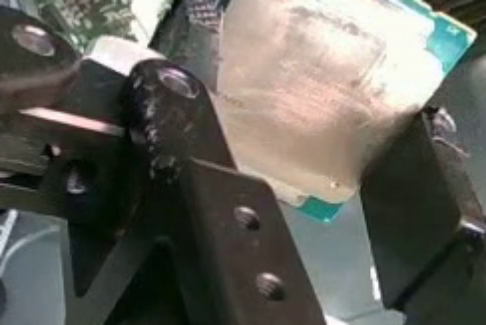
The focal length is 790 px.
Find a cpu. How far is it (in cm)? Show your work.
Position in the image: (321, 76)
Edges: (219, 26), (399, 125)
Size in the image = √((399 − 219)² + (125 − 26)²) = 205 px
True size ≈ 3.9 cm
Distance from the camera = focal length × true size ÷ size in the image = 790 × 3.9 ÷ 205 = 15.0 cm
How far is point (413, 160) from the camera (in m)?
0.144
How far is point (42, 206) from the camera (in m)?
0.106
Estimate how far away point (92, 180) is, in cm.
11.0
